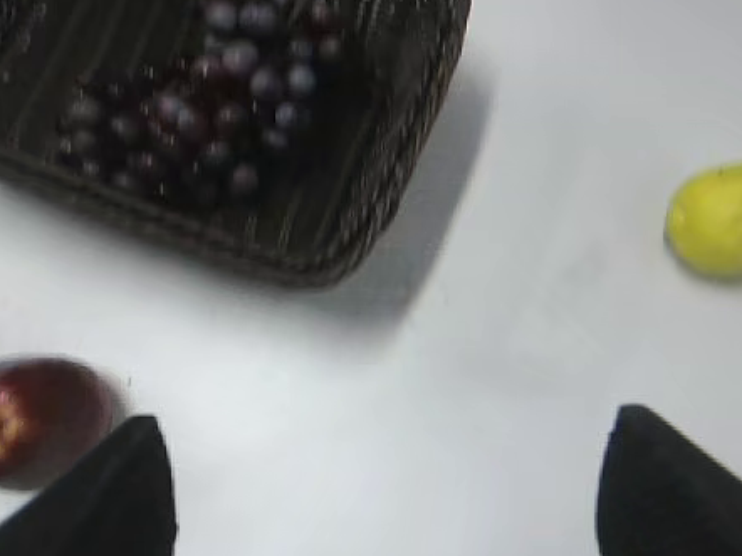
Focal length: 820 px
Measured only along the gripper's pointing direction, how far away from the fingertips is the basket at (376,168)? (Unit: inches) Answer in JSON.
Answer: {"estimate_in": 12.0}
